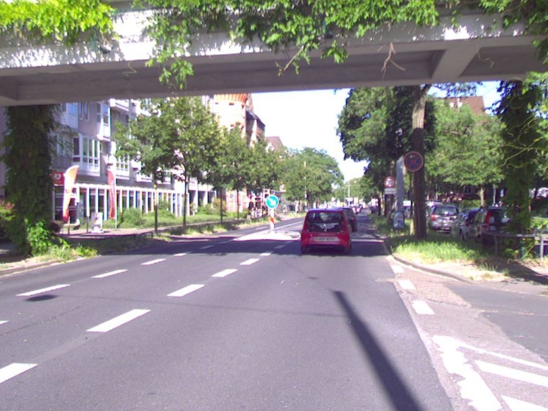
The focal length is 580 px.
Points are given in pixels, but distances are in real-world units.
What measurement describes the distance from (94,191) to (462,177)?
1859 inches

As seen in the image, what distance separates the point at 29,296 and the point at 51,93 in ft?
24.4

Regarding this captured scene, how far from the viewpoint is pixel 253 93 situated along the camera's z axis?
611 inches

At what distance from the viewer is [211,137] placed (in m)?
31.8

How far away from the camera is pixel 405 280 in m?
13.6

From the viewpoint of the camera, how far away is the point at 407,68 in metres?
14.9

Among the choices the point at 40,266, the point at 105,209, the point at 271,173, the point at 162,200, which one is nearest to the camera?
the point at 40,266

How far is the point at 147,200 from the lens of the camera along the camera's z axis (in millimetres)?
49440

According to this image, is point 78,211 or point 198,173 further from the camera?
point 78,211

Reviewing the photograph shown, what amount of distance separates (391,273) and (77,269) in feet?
29.4

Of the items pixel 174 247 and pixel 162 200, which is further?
pixel 162 200

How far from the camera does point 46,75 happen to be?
1293 cm

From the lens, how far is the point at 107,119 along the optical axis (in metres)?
44.6

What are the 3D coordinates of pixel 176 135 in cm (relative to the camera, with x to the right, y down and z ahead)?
(-452, -315, 2649)

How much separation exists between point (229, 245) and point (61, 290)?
615 inches

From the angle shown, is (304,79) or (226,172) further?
(226,172)

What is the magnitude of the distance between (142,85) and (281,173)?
139 ft

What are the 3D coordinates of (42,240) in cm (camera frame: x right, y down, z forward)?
(-716, 103, 1766)

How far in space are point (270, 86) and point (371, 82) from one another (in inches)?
104

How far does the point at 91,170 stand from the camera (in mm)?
41433

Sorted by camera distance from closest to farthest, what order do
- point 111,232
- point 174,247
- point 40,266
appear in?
point 40,266 → point 174,247 → point 111,232

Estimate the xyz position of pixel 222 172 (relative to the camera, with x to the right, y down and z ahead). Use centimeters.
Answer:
(-369, -226, 4061)

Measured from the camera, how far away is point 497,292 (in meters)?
11.7
